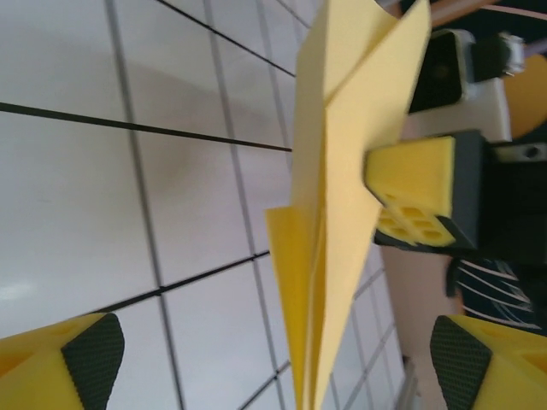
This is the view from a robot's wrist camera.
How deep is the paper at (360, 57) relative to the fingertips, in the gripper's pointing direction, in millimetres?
81 mm.
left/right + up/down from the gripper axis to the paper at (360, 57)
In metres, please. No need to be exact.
0.03 m right, 0.07 m up.
